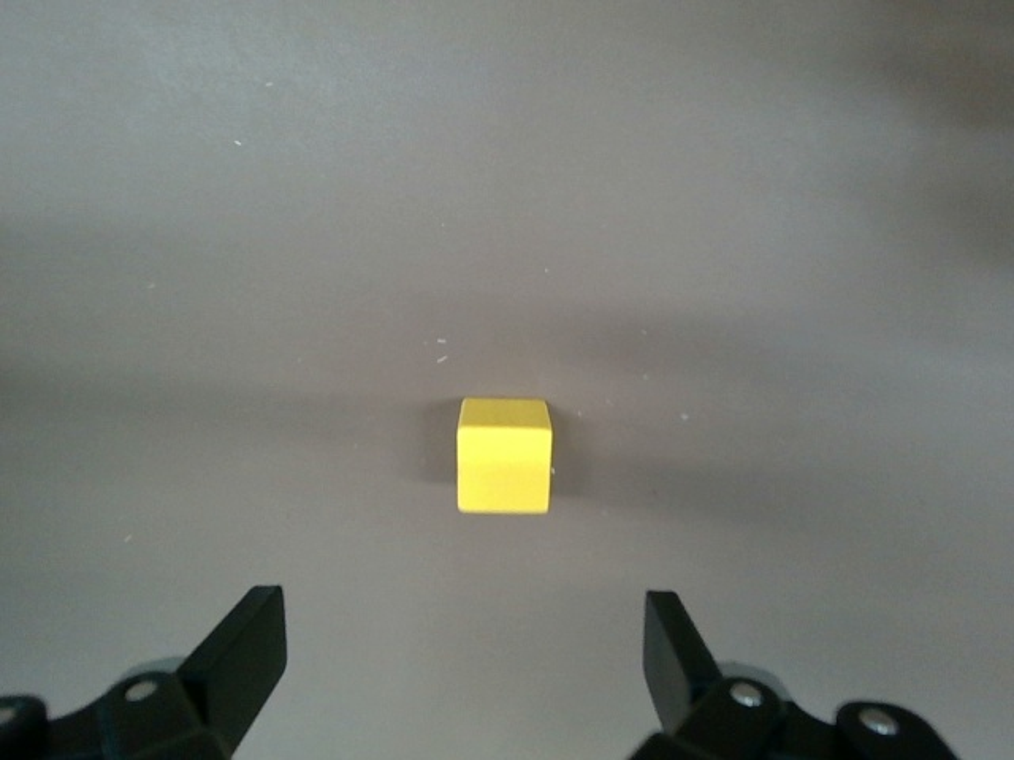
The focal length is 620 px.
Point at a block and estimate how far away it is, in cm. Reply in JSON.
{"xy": [504, 456], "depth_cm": 32.2}
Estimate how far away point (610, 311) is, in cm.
34.8
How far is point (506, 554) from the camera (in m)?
0.40
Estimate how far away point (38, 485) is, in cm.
38.4
